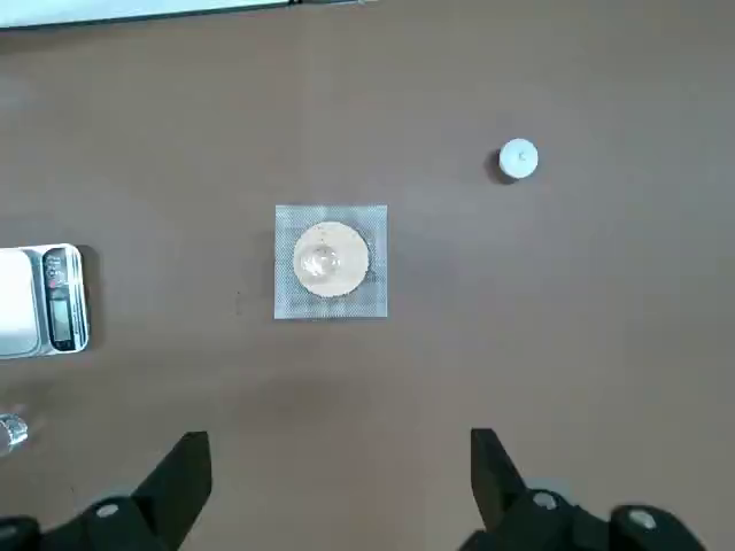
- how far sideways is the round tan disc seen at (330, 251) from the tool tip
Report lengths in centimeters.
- Looks like 3.5 centimeters to the left.
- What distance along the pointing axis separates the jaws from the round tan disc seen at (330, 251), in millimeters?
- The round tan disc seen at (330, 251): 341 millimeters.
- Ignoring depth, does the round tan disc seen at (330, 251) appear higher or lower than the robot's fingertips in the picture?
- In the picture, the round tan disc seen at (330, 251) appears higher than the robot's fingertips.
